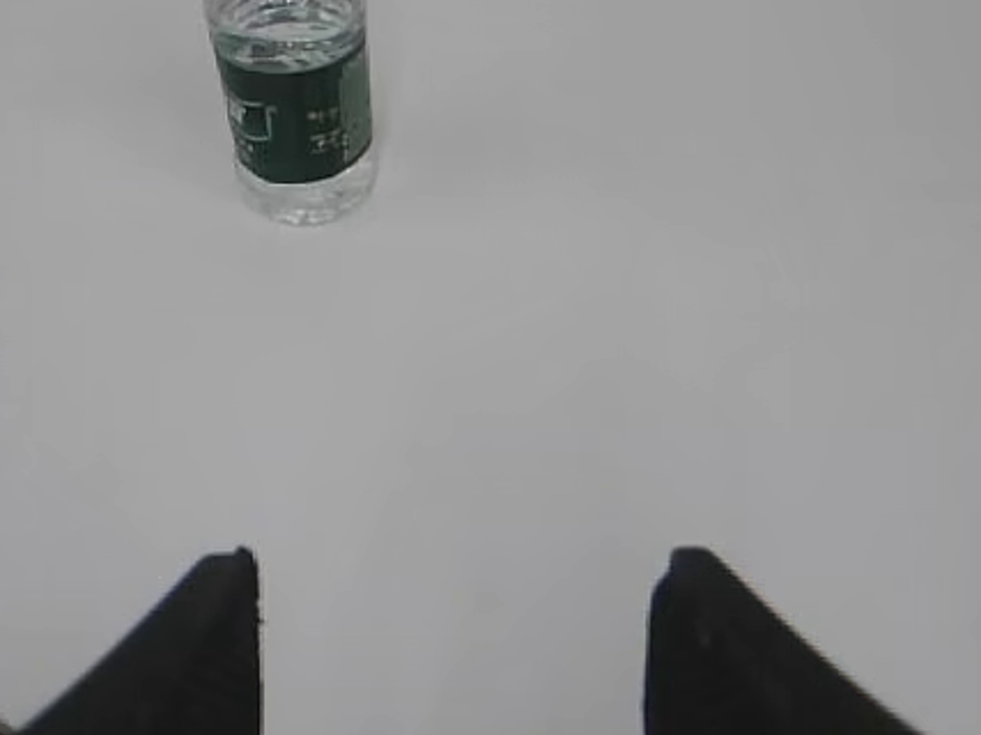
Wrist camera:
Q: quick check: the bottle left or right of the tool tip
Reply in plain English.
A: It's left for the bottle.
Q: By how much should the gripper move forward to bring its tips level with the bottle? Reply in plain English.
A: The bottle: 31.3 centimetres.
